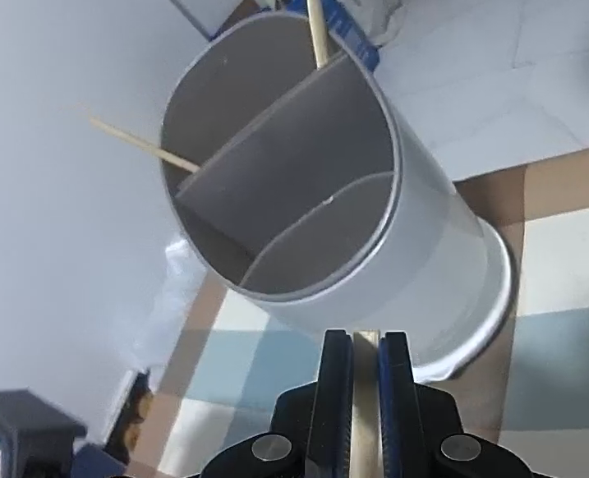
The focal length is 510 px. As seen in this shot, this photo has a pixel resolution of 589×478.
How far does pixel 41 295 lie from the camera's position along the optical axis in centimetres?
99.8

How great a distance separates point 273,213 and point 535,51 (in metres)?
1.025

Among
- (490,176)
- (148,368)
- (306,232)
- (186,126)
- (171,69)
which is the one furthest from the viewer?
(171,69)

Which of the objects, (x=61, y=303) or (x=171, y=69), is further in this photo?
(x=171, y=69)

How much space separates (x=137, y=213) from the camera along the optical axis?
46.26 inches

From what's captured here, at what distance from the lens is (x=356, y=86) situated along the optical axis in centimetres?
20.9

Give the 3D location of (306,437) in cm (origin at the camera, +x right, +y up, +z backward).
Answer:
(0.1, -3.6, -8.6)

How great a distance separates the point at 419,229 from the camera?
19.6 centimetres

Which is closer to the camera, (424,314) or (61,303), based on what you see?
(424,314)

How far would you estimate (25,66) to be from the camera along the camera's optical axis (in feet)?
3.233

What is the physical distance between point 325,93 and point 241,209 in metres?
0.070

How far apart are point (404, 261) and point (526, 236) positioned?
110mm

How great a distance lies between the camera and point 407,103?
3.961 ft

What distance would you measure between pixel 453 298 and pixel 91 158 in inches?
41.51

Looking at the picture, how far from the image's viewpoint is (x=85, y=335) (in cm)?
105.9

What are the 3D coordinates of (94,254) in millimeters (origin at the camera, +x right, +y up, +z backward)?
(-459, -38, -1091)

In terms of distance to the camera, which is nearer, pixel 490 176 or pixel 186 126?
pixel 186 126

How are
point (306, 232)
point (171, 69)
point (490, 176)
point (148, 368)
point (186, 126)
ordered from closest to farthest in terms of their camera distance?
point (306, 232) → point (186, 126) → point (490, 176) → point (148, 368) → point (171, 69)

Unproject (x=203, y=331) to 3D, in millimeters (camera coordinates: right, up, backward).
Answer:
(-77, -77, -416)

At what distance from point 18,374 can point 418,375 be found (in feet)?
3.246

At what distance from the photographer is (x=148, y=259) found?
1182 millimetres

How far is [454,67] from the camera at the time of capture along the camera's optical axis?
117.3cm

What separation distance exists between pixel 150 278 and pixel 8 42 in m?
0.652
